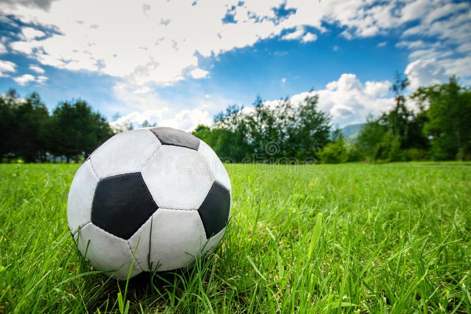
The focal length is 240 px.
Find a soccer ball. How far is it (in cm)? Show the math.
Location: (148, 201)
Endpoints: (70, 232), (226, 172)
Apparent size = √((226 − 70)² + (232 − 172)²) = 167 px
Real size ≈ 22.0 cm
Distance from the camera = focal length × real size ÷ apparent size = 240 × 22.0 ÷ 167 = 31.6 cm
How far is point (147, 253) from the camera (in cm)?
30.1
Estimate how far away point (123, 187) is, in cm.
30.9
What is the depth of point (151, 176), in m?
0.317
